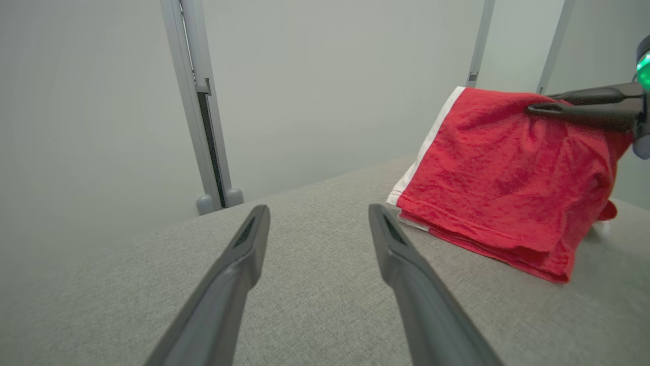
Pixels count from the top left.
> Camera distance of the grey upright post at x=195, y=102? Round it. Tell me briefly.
The camera is separated from the grey upright post at x=195, y=102 by 21 inches.
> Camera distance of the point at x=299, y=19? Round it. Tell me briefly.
The camera is separated from the point at x=299, y=19 by 22 inches.
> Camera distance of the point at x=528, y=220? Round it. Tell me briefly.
The camera is separated from the point at x=528, y=220 by 9 inches.
